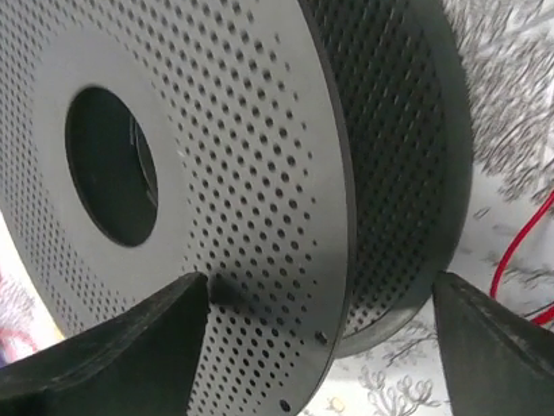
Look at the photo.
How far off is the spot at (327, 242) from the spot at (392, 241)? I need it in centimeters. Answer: ~7.2 cm
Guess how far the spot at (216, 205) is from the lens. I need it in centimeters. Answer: ~14.1 cm
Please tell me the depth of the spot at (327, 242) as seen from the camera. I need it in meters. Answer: ~0.118 m
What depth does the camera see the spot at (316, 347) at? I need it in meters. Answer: ~0.130 m
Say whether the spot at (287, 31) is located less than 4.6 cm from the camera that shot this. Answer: no
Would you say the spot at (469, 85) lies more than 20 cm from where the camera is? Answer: no
